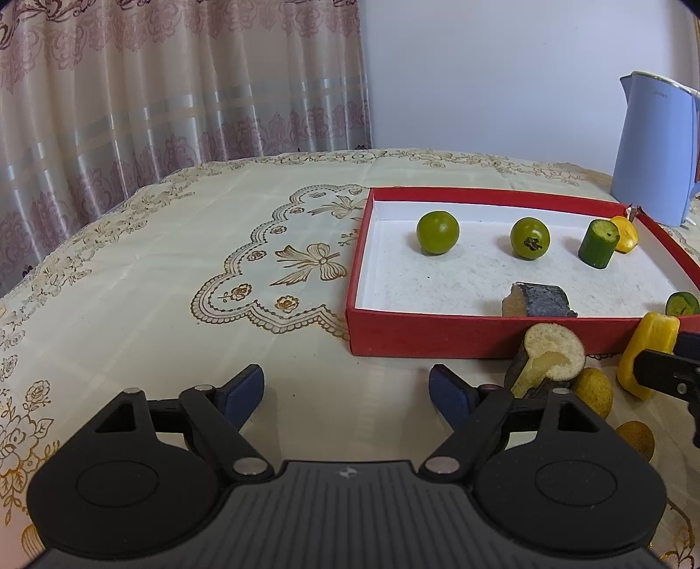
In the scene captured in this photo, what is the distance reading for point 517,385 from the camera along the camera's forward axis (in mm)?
137

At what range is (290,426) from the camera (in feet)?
0.478

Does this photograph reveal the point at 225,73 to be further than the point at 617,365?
Yes

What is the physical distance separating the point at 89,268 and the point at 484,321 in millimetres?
410

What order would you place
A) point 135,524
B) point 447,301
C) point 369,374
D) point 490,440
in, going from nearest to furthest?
1. point 135,524
2. point 490,440
3. point 369,374
4. point 447,301

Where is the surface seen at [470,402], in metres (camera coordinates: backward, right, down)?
(-0.095, 0.039, 0.036)

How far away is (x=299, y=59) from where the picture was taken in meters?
0.925

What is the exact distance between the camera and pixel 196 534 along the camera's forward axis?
40 millimetres

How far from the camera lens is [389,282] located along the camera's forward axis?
0.766ft

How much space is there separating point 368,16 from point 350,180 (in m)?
1.054

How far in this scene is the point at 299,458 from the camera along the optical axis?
132 millimetres

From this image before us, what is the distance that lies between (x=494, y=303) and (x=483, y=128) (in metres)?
1.112

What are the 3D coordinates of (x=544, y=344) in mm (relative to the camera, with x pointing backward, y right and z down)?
(-132, 92, 25)

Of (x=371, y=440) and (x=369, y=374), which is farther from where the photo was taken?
(x=369, y=374)

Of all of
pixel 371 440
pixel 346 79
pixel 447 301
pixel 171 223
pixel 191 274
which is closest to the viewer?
pixel 371 440

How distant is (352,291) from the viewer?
17.6cm

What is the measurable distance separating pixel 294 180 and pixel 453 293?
0.332m

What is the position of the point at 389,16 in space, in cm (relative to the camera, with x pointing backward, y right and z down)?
(-91.8, 15.8, -104.8)

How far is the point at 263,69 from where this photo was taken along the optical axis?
814 millimetres

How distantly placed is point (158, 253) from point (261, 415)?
251mm

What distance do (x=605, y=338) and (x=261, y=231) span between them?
1.024ft

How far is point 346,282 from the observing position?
9.44 inches

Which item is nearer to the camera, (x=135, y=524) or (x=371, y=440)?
(x=135, y=524)
